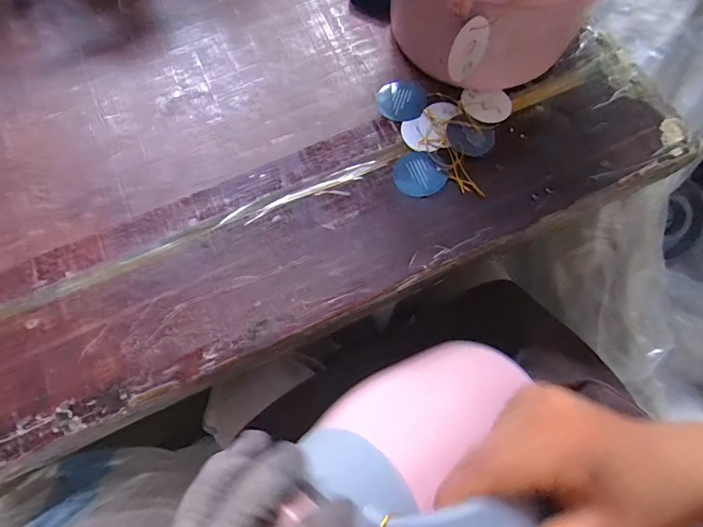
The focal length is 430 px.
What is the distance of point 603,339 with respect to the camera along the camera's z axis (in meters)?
0.591

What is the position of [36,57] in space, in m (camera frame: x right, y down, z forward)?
(-0.353, -0.231, 0.484)

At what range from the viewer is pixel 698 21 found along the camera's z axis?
506 millimetres

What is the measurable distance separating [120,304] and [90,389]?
0.075m

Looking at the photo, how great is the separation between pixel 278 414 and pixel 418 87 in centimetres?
37.9

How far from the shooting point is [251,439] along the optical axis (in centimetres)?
21.3

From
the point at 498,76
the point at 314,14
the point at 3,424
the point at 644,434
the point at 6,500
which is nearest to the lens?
the point at 644,434

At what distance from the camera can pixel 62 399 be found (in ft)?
1.182

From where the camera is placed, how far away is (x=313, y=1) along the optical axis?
19.94 inches

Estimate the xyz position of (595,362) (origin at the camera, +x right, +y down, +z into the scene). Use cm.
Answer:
(28.4, 11.6, 50.3)

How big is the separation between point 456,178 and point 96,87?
0.396 m

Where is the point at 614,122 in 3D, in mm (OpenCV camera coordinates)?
(275, -148, 452)

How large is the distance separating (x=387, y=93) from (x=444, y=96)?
6.2 cm

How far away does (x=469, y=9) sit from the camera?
0.357 meters

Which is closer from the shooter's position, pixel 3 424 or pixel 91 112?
pixel 3 424

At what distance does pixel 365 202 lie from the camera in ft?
1.375

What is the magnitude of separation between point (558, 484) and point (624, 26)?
1.778 ft

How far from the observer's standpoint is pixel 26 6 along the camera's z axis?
1.678 ft

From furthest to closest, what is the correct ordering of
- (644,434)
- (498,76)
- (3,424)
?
(498,76) > (3,424) > (644,434)

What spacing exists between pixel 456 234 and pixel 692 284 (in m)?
0.491

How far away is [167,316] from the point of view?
1.249 ft

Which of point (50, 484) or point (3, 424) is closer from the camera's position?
point (3, 424)

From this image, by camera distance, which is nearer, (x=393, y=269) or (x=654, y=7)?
(x=393, y=269)
